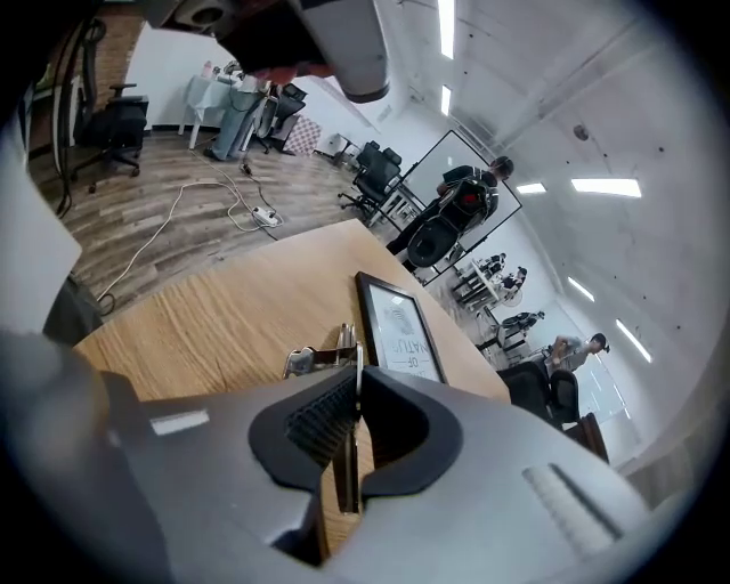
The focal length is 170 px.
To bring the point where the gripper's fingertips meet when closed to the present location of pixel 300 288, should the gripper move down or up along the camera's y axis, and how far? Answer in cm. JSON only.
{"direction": "up", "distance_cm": 5.1}

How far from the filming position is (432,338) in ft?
1.006

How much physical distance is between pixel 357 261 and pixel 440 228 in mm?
1233

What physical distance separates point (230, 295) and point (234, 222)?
1.399m

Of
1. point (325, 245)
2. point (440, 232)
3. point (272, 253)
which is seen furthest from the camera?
point (440, 232)

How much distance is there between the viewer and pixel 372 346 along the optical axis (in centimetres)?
20.8

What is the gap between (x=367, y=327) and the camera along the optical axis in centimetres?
22.5

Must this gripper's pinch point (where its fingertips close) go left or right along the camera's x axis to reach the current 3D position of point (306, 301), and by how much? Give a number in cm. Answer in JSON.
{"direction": "left", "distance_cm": 5.9}

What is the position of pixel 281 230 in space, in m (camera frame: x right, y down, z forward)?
(-0.725, -0.494, 1.412)

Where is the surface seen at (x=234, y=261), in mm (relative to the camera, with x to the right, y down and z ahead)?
(-141, -27, 163)

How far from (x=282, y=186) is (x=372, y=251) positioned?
6.916 ft

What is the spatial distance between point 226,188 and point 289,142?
193.1 centimetres

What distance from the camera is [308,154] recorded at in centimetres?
288.9

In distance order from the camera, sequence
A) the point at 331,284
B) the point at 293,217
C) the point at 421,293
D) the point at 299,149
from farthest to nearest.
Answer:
the point at 299,149
the point at 293,217
the point at 421,293
the point at 331,284

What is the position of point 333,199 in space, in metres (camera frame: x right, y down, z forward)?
(-0.462, -1.382, 2.536)

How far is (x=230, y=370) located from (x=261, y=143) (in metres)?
3.554

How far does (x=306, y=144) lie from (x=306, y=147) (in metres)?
0.073

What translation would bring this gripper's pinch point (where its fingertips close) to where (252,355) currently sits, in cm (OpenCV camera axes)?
(-8.7, 0.6, 2.0)

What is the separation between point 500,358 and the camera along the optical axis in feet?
11.655

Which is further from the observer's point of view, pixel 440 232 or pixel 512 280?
pixel 512 280

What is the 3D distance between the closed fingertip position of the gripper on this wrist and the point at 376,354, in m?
0.100

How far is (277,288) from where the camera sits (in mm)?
182

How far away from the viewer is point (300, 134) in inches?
92.75

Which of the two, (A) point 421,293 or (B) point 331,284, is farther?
(A) point 421,293

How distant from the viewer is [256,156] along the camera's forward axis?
1850 millimetres

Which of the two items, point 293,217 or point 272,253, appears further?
point 293,217

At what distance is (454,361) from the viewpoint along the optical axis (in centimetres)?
33.6
